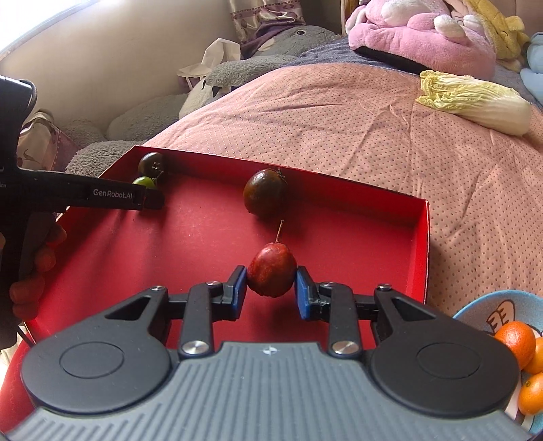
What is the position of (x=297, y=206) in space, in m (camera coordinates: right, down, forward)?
(0.024, -0.006, 0.225)

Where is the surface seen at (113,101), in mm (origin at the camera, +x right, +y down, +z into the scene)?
(-719, -510, 917)

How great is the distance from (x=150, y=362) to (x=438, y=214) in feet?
0.79

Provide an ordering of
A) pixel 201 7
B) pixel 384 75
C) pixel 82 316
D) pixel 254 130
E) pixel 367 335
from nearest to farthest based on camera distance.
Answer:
pixel 367 335 < pixel 82 316 < pixel 254 130 < pixel 384 75 < pixel 201 7

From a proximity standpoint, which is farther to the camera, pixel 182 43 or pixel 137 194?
pixel 182 43

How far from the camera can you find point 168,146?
1.122 feet

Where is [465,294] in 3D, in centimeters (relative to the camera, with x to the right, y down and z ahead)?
(15.1, 6.3, 14.7)

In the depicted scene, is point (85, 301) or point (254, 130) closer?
point (85, 301)

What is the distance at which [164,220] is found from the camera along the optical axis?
235 millimetres

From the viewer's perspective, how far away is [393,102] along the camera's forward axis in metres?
0.33

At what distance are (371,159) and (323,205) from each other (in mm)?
91

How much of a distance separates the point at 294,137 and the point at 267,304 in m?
0.21

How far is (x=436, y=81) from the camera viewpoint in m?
0.30

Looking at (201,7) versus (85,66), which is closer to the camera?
(85,66)

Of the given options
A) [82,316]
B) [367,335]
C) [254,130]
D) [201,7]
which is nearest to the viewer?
[367,335]

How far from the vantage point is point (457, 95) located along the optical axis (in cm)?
28.0

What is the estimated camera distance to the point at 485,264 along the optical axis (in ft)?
0.52

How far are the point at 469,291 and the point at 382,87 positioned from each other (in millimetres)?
366

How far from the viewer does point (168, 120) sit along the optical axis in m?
0.93

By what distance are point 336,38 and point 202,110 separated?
103.4 cm

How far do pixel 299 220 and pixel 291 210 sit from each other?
0.50 inches

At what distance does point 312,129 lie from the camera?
12.38 inches

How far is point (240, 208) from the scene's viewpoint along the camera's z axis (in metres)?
0.23
